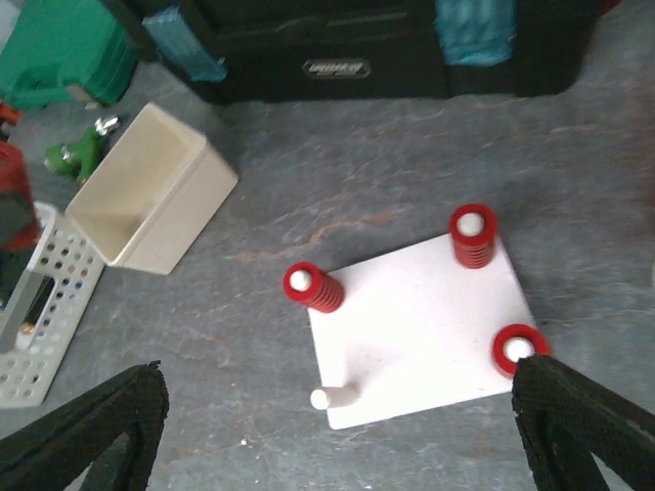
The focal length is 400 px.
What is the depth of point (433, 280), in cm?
29.9
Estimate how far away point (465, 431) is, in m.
0.272
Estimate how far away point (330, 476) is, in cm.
29.4
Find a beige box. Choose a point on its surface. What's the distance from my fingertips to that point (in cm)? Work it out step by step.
Where the fingertips would meet: at (328, 380), depth ≈ 9.6 cm
Beige box: at (162, 181), depth ≈ 44.6 cm
Forward = object depth - fingertip depth = 44.6 - 9.6 = 35.0 cm
Right of the fingertips ≈ -18.4 cm
Down from the fingertips ≈ -10.3 cm
Distance = √(forward² + right² + down²) = √(35.0² + (-18.4)² + (-10.3)²) = 40.9 cm
